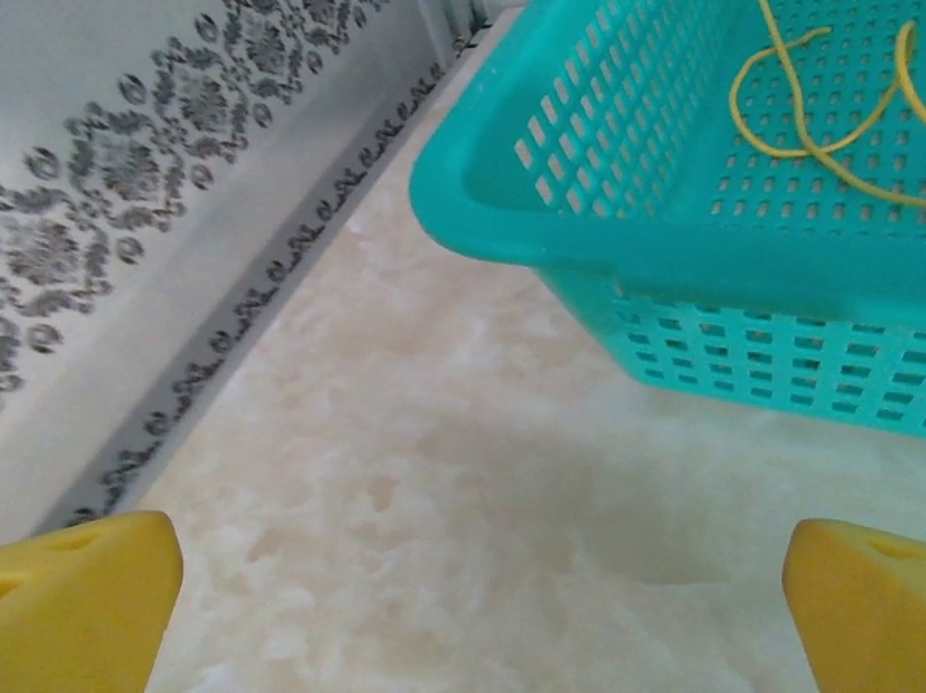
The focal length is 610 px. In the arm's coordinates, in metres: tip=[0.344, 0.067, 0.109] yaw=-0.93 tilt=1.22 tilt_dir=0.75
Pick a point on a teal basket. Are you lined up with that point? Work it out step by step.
Teal basket: pixel (728, 270)
Spot straight below the gripper: (578, 691)
Offset right in the picture ≈ 0.047 m
Offset up in the picture ≈ 0.041 m
Picture right, in the arm's axes = (cos(yaw), sin(yaw)) = (cos(-0.93), sin(-0.93)) = (0.598, -0.802)
Picture up, in the arm's axes = (-sin(yaw), cos(yaw)) = (0.802, 0.598)
Move = offset right * picture right + offset up * picture up = 0.047 * (0.598, -0.802) + 0.041 * (0.802, 0.598) = (0.061, -0.013) m
Goal = tip + move = (0.344, 0.067) + (0.061, -0.013) = (0.405, 0.054) m
Distance to move = sqrt(0.061^2 + (-0.013)^2) = 0.062 m
Lined up (within 0.02 m)? 0.062 >= 0.02, so no
